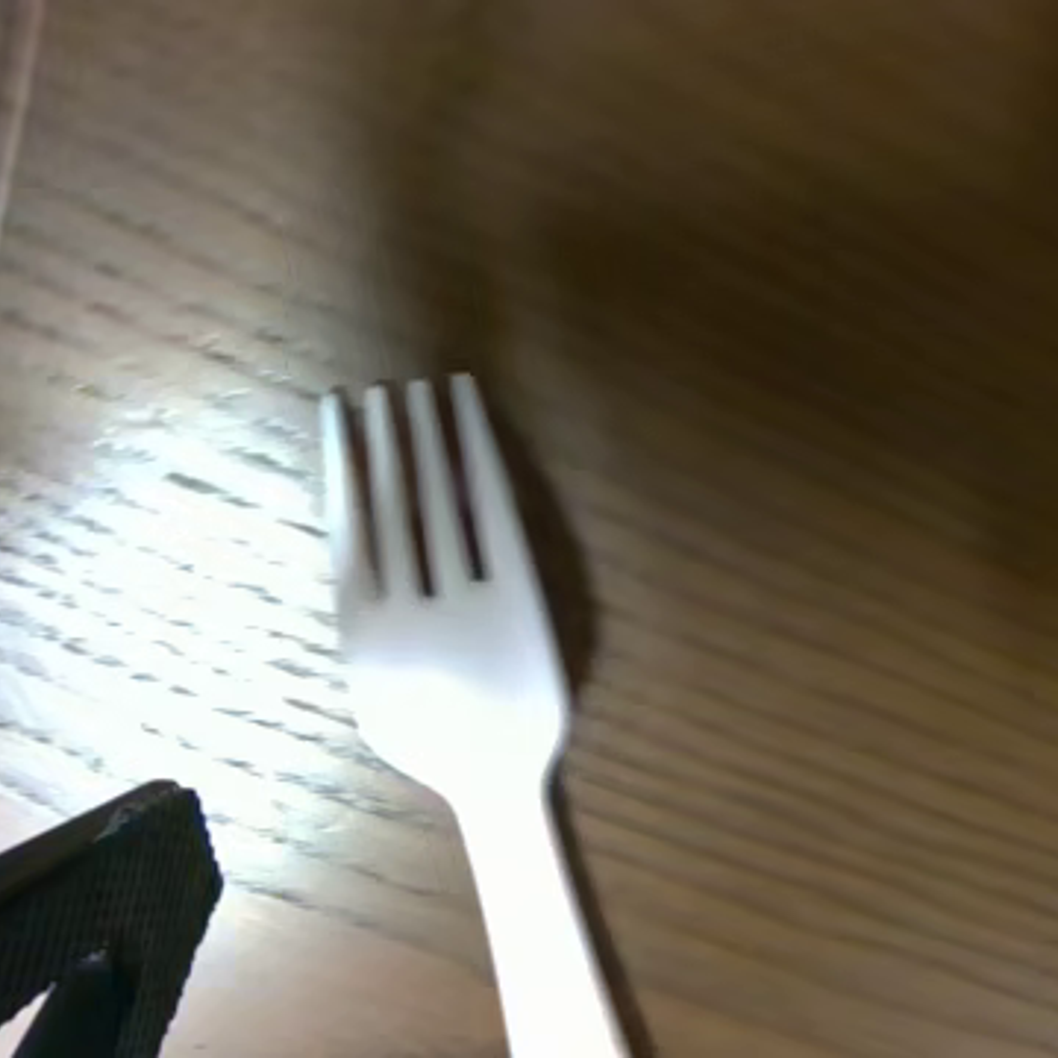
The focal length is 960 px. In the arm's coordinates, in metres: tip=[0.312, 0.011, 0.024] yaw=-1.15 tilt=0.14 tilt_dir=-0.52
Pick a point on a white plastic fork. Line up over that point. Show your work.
White plastic fork: at (459, 686)
Going straight down, the gripper lands at: (619, 686)
Offset right in the picture ≈ -0.019 m
Offset up in the picture ≈ 0.005 m
Picture right, in the arm's axes = (cos(yaw), sin(yaw)) = (cos(-1.15), sin(-1.15)) = (0.408, -0.913)
Picture up, in the arm's axes = (-sin(yaw), cos(yaw)) = (0.913, 0.408)
Move = offset right × picture right + offset up × picture up = -0.019 × (0.408, -0.913) + 0.005 × (0.913, 0.408) = (-0.003, 0.019) m
New position = tip + move = (0.312, 0.011) + (-0.003, 0.019) = (0.309, 0.030) m
Length of the move = √((-0.003)² + 0.019²) = 0.019 m
Lined up before the move (within 0.02 m)? 0.019 < 0.02, so yes
